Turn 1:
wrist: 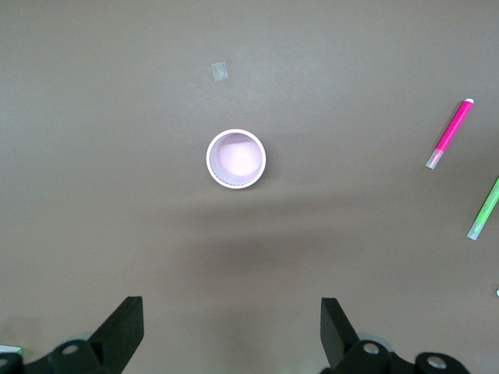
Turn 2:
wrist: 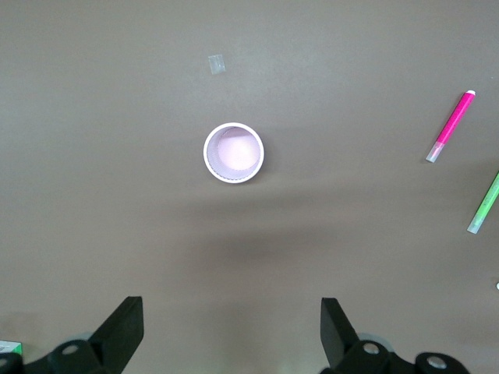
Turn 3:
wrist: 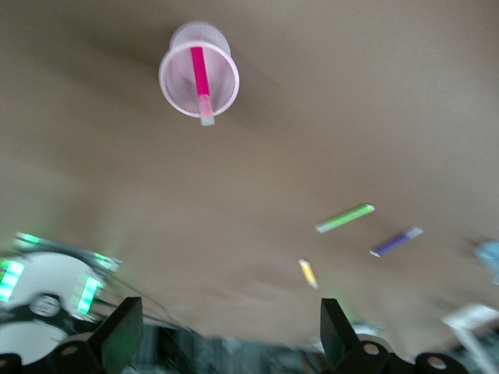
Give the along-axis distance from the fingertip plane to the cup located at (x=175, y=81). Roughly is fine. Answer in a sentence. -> Only counting the approach direction, the cup located at (x=175, y=81) is forward of the fingertip plane by 244 mm.
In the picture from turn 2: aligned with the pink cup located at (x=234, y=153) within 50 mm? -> No.
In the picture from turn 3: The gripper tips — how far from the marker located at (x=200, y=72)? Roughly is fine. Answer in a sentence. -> The marker located at (x=200, y=72) sits 306 mm from the gripper's fingertips.
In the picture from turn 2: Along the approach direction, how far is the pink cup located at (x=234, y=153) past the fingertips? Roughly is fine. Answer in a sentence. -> Along the tool axis, the pink cup located at (x=234, y=153) sits beyond the tool tip by 388 mm.
